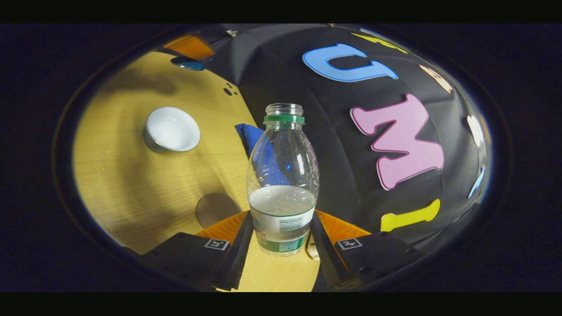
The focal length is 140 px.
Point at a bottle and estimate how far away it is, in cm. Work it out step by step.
Pixel: (283, 179)
Endpoints: (246, 179), (318, 179)
Apparent size = 318 − 246 = 72 px
Real size ≈ 5.7 cm
Distance from the camera = focal length × real size ÷ apparent size = 140 × 5.7 ÷ 72 = 11.1 cm
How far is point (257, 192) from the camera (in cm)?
10.8
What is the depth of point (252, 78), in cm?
55.4
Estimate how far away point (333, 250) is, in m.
0.07
